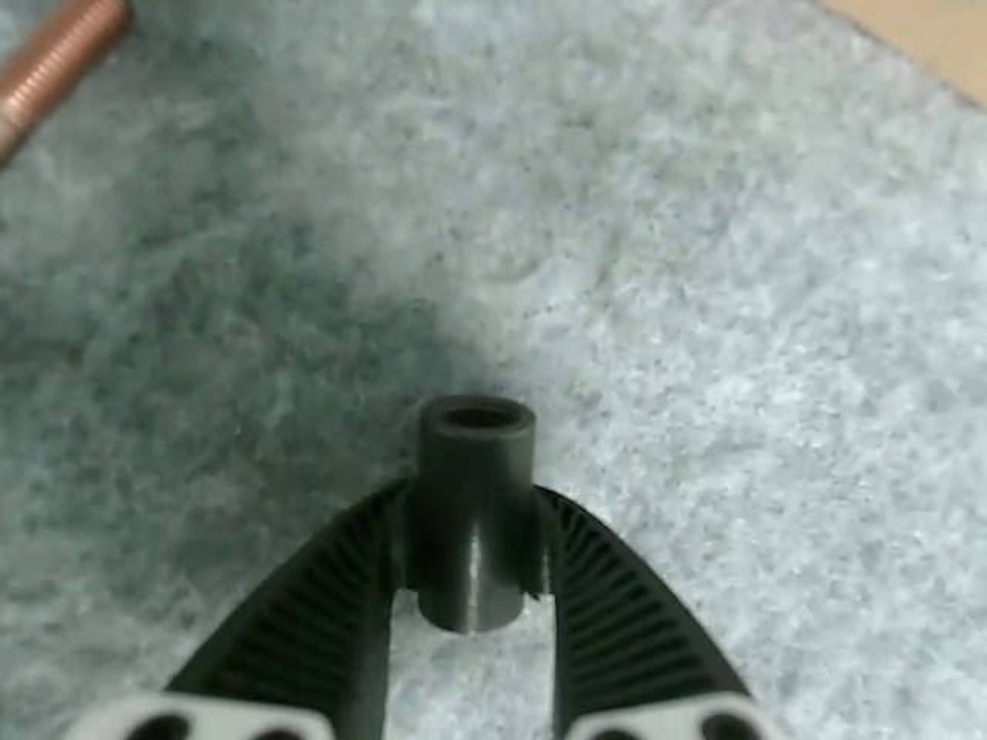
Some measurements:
How long is the dark sleeve @ (477, 463) at its longest point (mm)? No need to be exact. Tell me briefly.
Answer:
37 millimetres.
Hey, how wide's the dark sleeve @ (477, 463) (mm)? No need to be exact. Tell me briefly.
Answer:
Just about 22 millimetres.
How far away does the dark sleeve @ (477, 463) sit from the point where this was shot (mm)? No need to be exact. Tell me briefly.
Answer:
102 millimetres.
